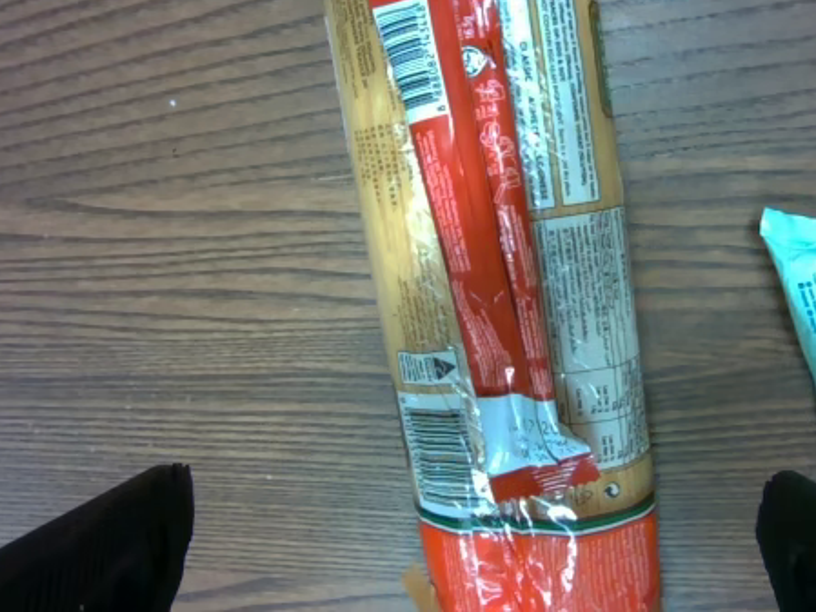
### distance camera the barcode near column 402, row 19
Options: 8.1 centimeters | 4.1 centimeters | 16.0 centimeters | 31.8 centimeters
16.0 centimeters

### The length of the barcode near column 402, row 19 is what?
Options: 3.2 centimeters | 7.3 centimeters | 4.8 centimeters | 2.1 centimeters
3.2 centimeters

